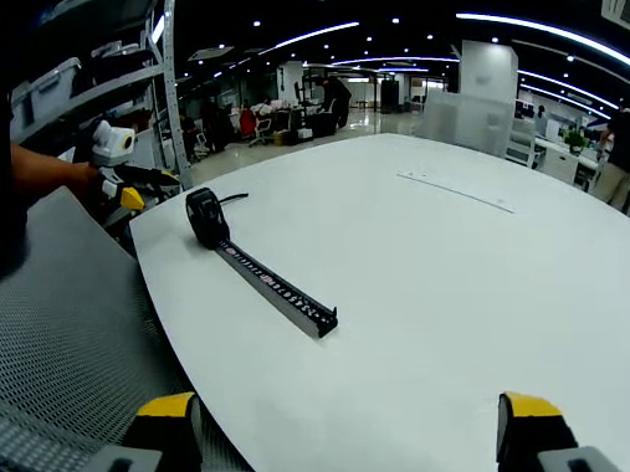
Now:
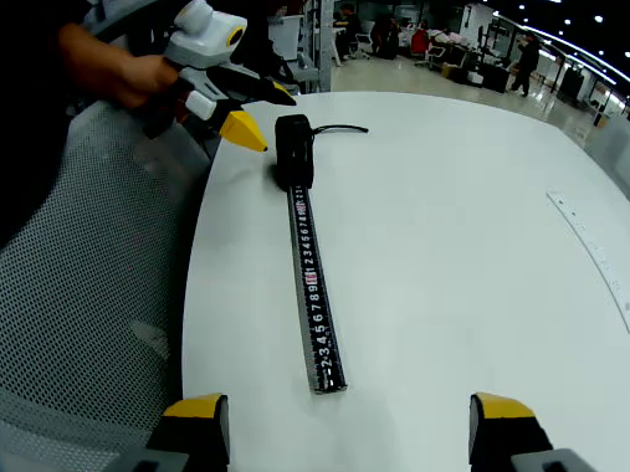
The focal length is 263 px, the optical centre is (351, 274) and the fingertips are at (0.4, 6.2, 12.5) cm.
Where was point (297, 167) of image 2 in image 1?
[216, 228]
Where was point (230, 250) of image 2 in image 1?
[190, 297]
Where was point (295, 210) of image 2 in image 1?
[228, 254]
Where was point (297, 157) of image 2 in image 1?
[215, 217]
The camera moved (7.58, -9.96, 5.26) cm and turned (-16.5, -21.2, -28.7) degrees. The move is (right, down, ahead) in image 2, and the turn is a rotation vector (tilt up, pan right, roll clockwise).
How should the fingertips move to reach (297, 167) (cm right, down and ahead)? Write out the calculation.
Match in image 1: (216, 228)
Lens distortion: too large to triangulate
Depth ≈ 29.4 cm
Right of the camera ≈ -6.5 cm
Down from the camera ≈ -13.0 cm
From the fingertips = (right, down, depth) - fingertips = (-6.5, -13.0, 29.4) - (0.4, 6.2, 12.5) = (-6.9, -19.2, 16.9) cm
Between the fingers? no
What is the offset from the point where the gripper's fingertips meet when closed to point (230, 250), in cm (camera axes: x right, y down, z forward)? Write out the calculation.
Match in image 1: (190, 297)
Lens distortion: too large to triangulate
Depth ≈ 26.5 cm
Right of the camera ≈ -13.2 cm
Down from the camera ≈ -2.7 cm
From the fingertips = (right, down, depth) - fingertips = (-13.2, -2.7, 26.5) - (0.4, 6.2, 12.5) = (-13.6, -8.9, 14.0) cm
Between the fingers? no
